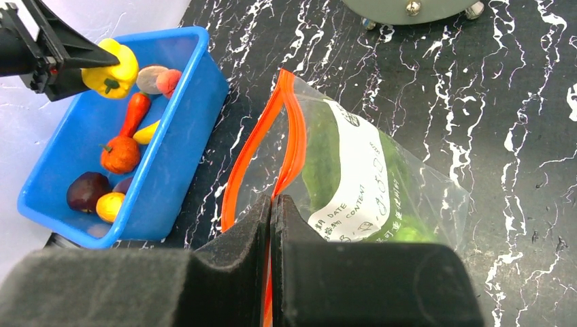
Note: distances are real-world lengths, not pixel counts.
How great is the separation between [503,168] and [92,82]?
0.58 m

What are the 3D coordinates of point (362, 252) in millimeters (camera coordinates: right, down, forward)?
(8, 10, 34)

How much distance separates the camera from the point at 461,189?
14.05 inches

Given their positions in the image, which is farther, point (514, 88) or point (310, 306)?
point (514, 88)

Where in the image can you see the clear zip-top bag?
(408, 197)

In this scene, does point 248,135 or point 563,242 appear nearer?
point 563,242

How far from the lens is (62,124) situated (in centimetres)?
57.1

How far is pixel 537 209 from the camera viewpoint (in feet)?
1.05

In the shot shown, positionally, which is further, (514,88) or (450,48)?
(450,48)

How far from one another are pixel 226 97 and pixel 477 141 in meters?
0.44

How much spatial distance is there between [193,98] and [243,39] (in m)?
0.23

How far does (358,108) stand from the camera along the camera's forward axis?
1.506ft

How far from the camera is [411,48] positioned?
18.11 inches

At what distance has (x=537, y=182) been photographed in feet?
1.08

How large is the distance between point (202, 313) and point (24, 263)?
0.080ft

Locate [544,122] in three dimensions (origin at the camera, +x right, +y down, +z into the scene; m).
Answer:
(0.305, -0.052, 0.348)

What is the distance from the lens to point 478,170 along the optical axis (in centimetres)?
35.8

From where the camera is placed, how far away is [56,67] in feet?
1.23
